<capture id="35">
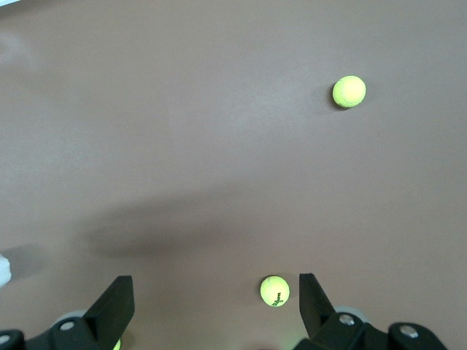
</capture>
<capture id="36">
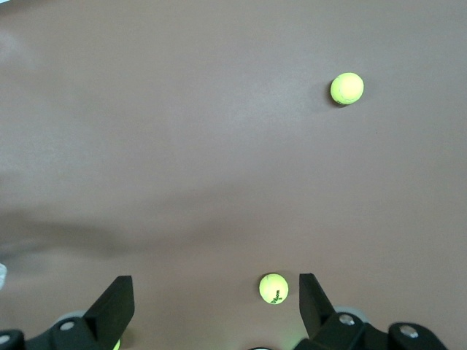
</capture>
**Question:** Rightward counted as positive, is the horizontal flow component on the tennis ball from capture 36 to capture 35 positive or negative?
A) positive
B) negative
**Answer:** A)

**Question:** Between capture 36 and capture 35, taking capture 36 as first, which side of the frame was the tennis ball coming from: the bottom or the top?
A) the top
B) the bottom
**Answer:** B)

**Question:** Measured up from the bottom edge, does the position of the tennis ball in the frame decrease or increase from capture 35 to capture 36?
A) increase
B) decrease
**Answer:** B)

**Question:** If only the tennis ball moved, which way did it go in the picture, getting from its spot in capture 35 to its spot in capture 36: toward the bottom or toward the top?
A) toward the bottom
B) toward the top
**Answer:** A)

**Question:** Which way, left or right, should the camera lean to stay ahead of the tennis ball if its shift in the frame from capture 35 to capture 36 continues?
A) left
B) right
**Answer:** A)

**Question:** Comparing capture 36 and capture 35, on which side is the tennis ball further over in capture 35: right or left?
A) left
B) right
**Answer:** B)

